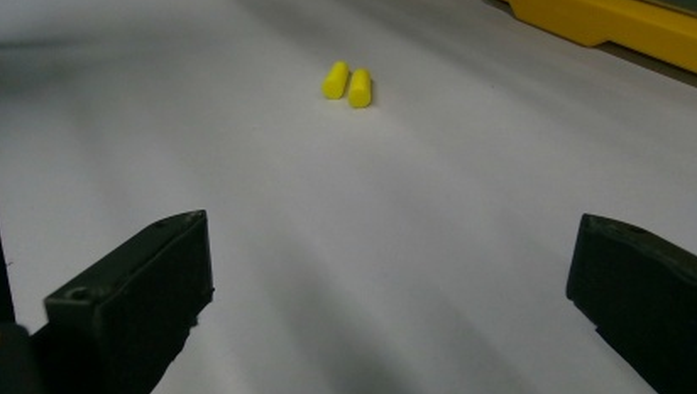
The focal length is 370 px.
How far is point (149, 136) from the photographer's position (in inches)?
8.43

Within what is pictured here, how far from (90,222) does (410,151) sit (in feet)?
0.529

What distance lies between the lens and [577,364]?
0.117m

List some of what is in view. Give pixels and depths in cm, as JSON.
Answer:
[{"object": "case", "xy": [621, 26], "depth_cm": 18.8}, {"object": "yellow cylinders", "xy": [361, 90], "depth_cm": 19.6}]

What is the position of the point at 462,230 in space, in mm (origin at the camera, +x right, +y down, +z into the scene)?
(47, 14, 150)

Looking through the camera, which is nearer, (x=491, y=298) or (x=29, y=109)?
(x=491, y=298)

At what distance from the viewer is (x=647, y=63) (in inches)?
7.51

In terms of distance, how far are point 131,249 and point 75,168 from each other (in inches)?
7.10

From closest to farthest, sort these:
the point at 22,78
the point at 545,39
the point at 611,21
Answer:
the point at 611,21 → the point at 545,39 → the point at 22,78

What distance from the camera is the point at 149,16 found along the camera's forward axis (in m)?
0.304

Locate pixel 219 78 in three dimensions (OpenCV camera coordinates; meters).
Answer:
(-0.084, -0.077, 0.238)

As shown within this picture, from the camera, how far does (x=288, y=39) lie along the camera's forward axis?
0.830 feet

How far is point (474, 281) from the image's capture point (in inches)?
5.41

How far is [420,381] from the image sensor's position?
0.121m

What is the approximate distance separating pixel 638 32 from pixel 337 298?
200 mm

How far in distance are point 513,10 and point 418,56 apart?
7.2 centimetres

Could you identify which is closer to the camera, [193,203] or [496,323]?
[496,323]

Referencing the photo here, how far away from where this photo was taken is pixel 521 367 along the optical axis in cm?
11.9
